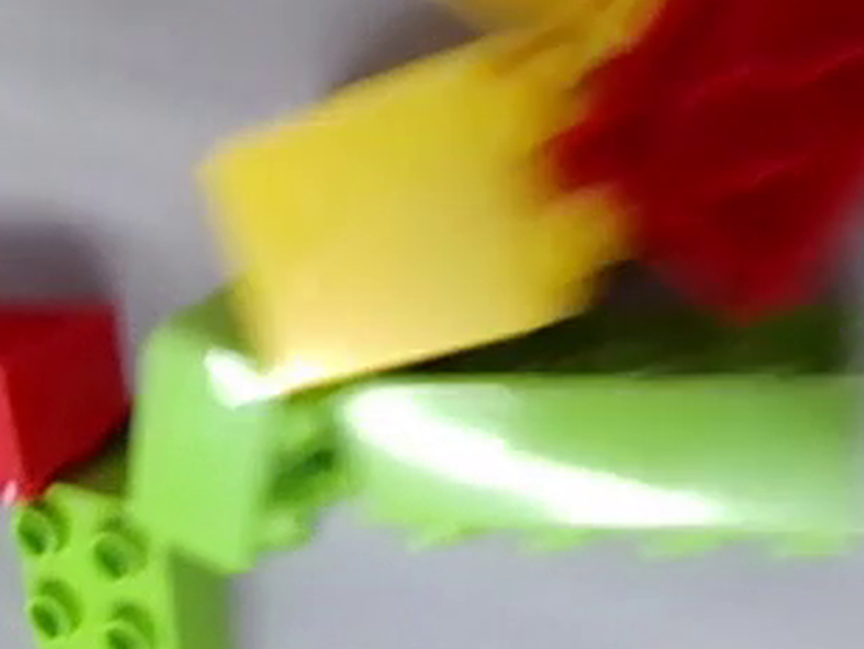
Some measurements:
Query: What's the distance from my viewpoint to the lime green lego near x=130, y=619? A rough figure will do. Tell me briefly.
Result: The lime green lego near x=130, y=619 sits about 17 cm away.
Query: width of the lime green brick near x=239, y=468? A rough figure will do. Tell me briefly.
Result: Approximately 3 cm.
